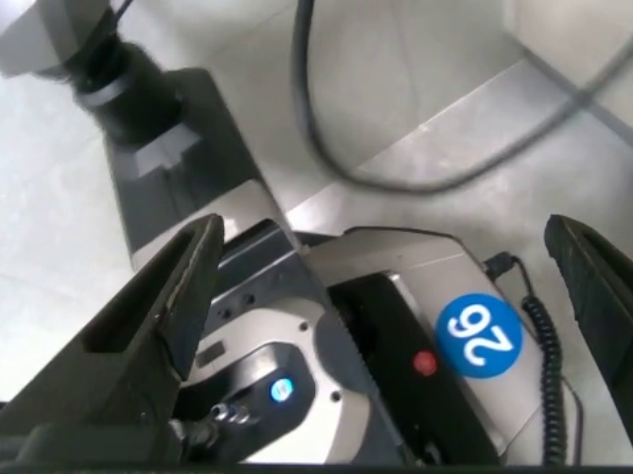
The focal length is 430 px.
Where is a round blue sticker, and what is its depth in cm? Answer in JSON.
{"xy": [479, 323], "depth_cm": 68.7}
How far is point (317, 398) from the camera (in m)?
0.47
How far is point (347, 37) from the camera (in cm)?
69.2
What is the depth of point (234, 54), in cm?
63.2
